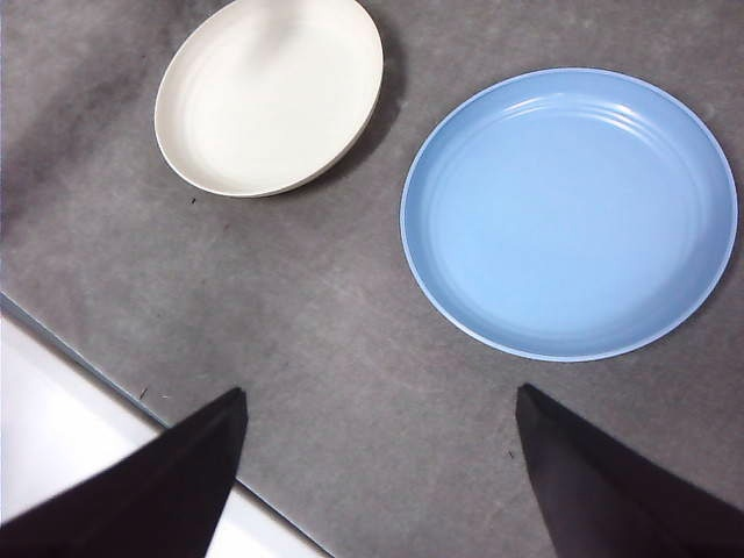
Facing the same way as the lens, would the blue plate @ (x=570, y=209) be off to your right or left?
right
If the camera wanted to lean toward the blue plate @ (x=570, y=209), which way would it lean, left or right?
right
